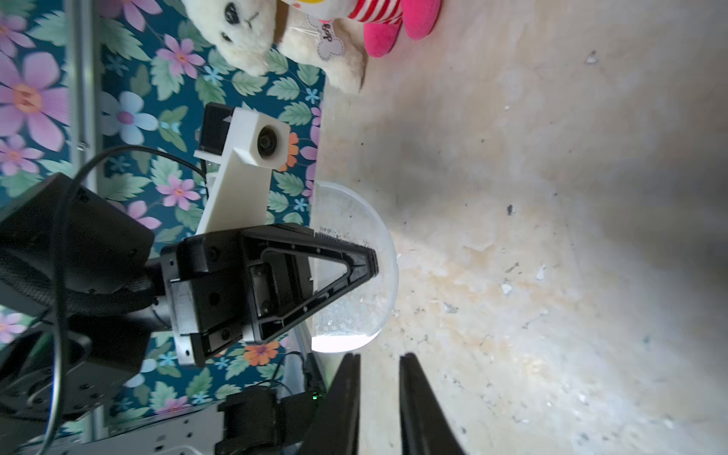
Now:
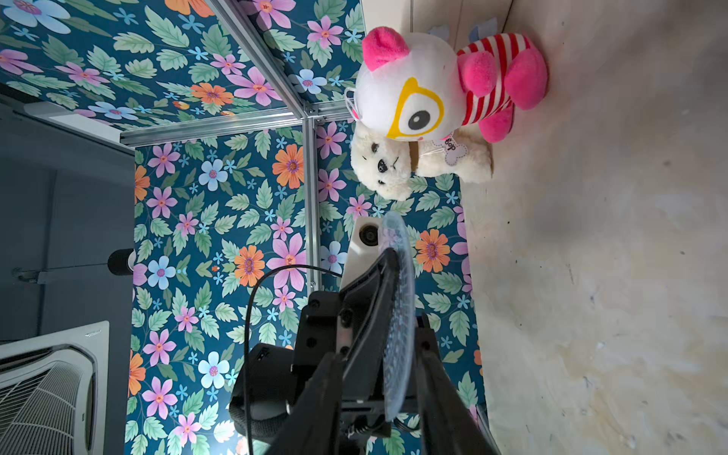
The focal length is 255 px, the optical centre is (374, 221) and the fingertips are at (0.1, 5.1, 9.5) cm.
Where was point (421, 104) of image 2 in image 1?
out of view
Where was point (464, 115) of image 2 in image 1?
[353, 7]
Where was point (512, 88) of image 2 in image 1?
[406, 6]
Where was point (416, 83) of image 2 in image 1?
out of view
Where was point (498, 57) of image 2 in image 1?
out of view
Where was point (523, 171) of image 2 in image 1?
[388, 100]
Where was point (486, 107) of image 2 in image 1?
[377, 10]
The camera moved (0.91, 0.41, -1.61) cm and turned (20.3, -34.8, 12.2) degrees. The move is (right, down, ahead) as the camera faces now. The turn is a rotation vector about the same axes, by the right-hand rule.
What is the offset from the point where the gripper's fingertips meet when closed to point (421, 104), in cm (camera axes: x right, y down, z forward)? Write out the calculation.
Match in image 1: out of view, so can't triangulate
Depth ≈ 23.0 cm
Right of the camera ≈ 4.2 cm
Down from the camera ≈ -9.9 cm
Offset = (right, down, depth) - fingertips = (4.2, -9.9, 23.0) - (0.1, 5.1, 9.5) = (4.1, -15.0, 13.5) cm
If I closed now, would that point be between the fingertips? no
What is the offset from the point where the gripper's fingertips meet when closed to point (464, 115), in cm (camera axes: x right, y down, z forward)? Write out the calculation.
Match in image 1: (353, 7)
Lens distortion: small, but non-square pixels can throw off triangulation
Depth ≈ 25.9 cm
Right of the camera ≈ 9.1 cm
Down from the camera ≈ -10.1 cm
Offset = (right, down, depth) - fingertips = (9.1, -10.1, 25.9) - (0.1, 5.1, 9.5) = (9.0, -15.2, 16.4) cm
If I closed now, would that point be between the fingertips? no
